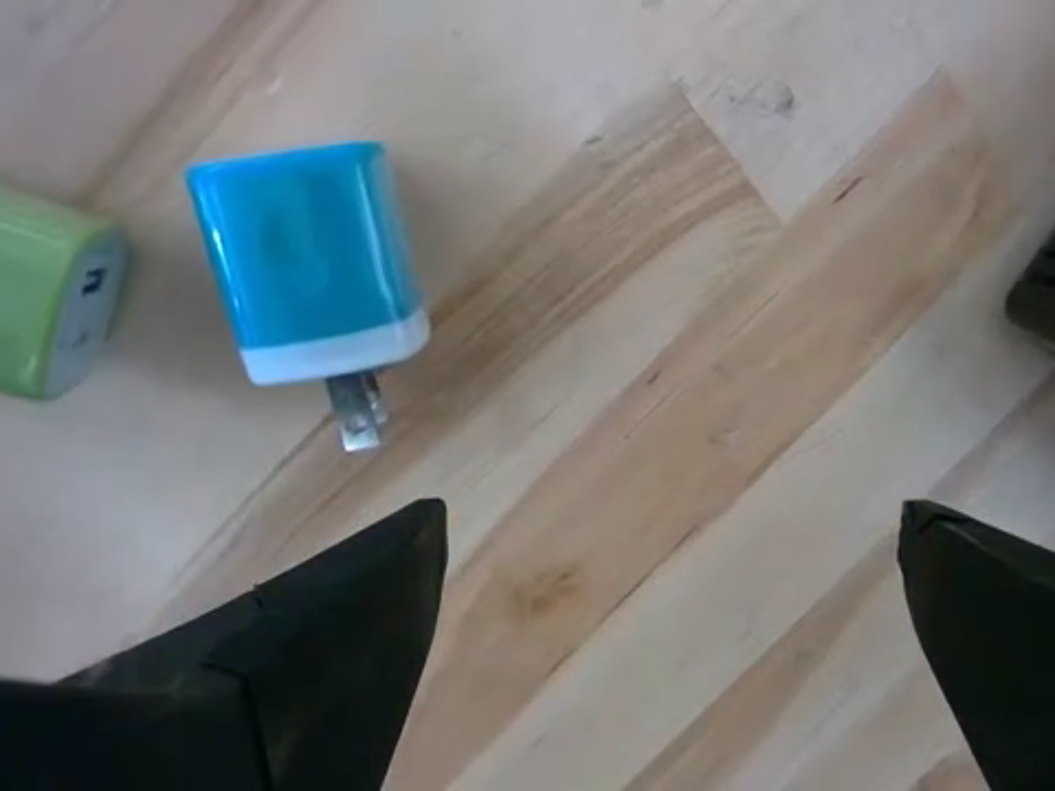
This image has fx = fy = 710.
Q1. After a horizontal flip of the picture, would the green charger block at pixel 14,264 sit further to the right or left than the blue charger block at pixel 297,207?
A1. Right.

Q2. Tapping the green charger block at pixel 14,264 on its left edge sends it which way, away from the centre or toward the centre of the image?
A2. Toward the centre.

